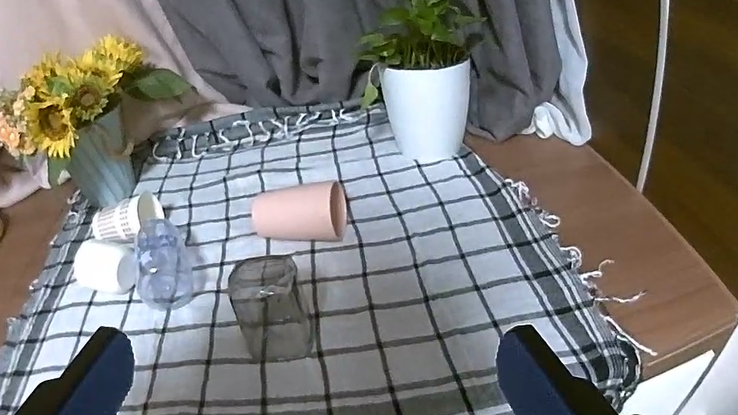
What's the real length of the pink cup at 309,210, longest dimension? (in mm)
roughly 124 millimeters
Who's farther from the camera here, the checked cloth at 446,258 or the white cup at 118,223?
the white cup
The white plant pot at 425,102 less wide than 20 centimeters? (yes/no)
yes
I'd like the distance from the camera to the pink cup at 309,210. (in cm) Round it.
roughly 55 centimeters
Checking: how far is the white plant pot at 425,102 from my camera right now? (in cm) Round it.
roughly 64 centimeters
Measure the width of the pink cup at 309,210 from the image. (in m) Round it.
roughly 0.07 meters
